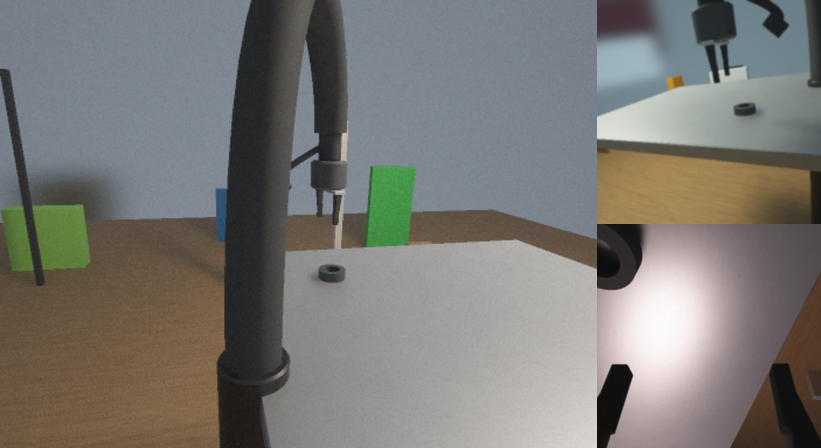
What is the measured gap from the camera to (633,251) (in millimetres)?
159

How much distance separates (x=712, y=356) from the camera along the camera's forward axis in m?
0.273

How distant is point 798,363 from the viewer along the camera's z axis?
1807 millimetres

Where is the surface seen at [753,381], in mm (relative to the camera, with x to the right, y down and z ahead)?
(66, 67, 312)

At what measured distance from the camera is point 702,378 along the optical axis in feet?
1.021

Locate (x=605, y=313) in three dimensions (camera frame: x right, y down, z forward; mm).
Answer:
(-108, -24, 228)

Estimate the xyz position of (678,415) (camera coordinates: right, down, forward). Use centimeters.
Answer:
(-5.7, 15.1, 40.8)

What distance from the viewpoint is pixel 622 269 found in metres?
0.168

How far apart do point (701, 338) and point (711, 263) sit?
93 millimetres

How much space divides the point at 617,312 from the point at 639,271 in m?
0.059

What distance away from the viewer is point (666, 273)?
19.0cm

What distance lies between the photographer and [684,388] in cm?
33.4

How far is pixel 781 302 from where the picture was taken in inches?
8.14

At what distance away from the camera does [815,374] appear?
1.848m
